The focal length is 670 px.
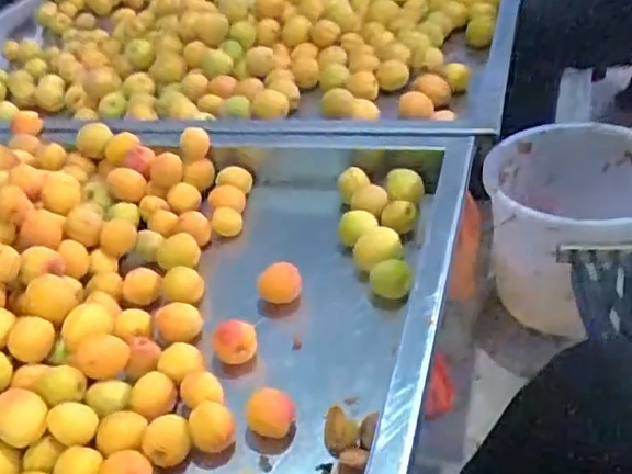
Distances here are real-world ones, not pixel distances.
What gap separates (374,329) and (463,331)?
0.508 m

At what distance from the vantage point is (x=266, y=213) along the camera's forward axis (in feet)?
2.520

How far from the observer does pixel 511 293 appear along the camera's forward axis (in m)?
1.080

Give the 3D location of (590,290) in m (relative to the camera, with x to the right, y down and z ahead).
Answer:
(0.321, 0.064, 0.800)

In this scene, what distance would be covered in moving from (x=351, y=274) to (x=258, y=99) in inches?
14.78

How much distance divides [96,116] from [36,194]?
0.265 meters

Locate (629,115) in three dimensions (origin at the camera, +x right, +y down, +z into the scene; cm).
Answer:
(59.3, -22.8, 131.8)

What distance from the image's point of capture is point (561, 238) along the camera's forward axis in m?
0.895

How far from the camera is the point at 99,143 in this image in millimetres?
818

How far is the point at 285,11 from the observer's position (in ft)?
3.460

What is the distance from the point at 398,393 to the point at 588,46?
934 millimetres

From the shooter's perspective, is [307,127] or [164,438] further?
[307,127]

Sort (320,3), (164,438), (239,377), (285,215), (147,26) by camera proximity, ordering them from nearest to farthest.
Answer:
1. (164,438)
2. (239,377)
3. (285,215)
4. (320,3)
5. (147,26)

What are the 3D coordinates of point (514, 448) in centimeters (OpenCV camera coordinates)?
(19.3, 20.8, 65.8)

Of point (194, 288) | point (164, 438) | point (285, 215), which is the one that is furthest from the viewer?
point (285, 215)

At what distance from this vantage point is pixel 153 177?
0.763 metres

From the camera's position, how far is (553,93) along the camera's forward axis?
4.199 feet

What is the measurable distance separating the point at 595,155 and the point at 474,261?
0.243 metres

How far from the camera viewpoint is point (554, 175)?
105.6 centimetres

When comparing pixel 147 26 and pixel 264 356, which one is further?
pixel 147 26

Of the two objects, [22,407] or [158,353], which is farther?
[158,353]

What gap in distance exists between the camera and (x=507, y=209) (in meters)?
0.932

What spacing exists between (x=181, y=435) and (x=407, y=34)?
2.356 ft
